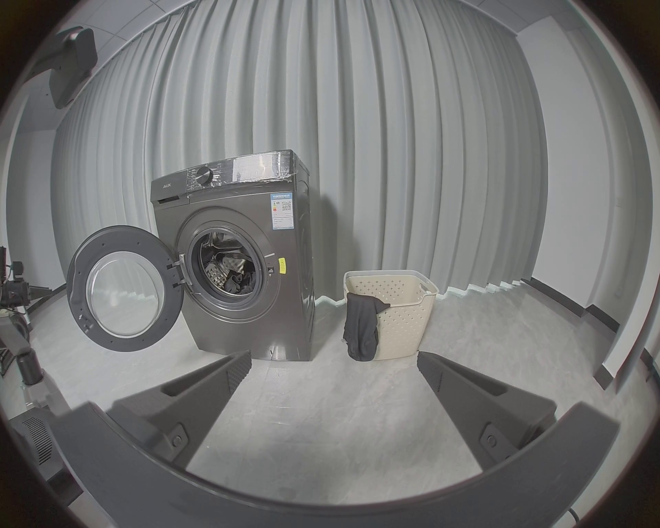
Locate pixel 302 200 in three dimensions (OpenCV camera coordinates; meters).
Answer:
(-0.098, -0.229, 0.611)

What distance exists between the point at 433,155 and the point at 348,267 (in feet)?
3.020

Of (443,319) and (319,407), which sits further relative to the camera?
(443,319)

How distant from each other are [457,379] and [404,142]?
4.023 feet

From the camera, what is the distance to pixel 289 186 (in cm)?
49.3

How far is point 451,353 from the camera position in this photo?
73.0 centimetres

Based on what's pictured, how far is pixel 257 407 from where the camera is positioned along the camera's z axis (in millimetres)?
528

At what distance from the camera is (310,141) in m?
0.915

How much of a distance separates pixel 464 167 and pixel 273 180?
1.240 metres

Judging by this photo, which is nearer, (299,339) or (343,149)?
(299,339)

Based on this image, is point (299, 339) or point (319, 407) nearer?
point (319, 407)

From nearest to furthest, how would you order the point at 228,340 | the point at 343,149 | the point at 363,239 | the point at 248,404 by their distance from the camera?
the point at 248,404 < the point at 228,340 < the point at 343,149 < the point at 363,239

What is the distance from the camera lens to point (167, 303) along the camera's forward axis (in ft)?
1.729

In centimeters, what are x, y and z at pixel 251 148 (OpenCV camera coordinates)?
(-49.3, -73.0, 94.4)

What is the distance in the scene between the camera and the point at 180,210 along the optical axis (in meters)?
0.506

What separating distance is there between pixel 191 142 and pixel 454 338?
78.51 inches

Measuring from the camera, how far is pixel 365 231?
111.3 centimetres

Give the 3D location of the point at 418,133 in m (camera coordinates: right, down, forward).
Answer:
(0.549, -0.814, 0.885)

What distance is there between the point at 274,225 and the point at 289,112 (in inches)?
32.85

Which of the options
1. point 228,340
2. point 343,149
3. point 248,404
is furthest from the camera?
point 343,149

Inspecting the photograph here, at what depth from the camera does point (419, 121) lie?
33.58 inches

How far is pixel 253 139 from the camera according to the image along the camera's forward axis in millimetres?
903

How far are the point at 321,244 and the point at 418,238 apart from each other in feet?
2.142
